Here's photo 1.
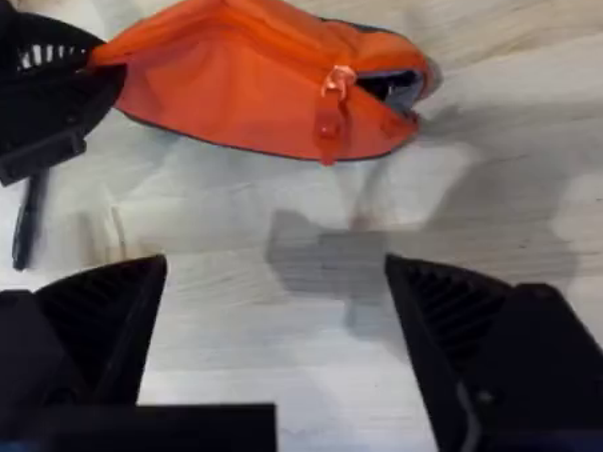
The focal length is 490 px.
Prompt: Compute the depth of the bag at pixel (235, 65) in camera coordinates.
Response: roughly 270 mm

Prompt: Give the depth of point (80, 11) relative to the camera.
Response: roughly 387 mm

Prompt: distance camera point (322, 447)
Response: roughly 350 mm

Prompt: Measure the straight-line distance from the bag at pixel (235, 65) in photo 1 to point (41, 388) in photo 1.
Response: roughly 209 mm

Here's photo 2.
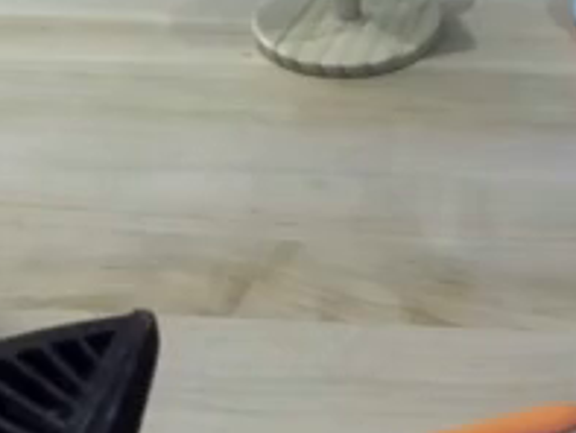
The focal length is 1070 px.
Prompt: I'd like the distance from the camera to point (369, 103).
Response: roughly 515 mm

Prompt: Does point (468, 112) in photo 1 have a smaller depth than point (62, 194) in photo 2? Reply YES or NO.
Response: YES

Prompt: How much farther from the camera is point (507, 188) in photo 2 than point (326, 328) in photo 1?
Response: 113 mm

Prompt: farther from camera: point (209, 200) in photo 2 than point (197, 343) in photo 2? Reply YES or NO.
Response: YES

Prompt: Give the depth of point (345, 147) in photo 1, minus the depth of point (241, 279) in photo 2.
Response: -161 mm

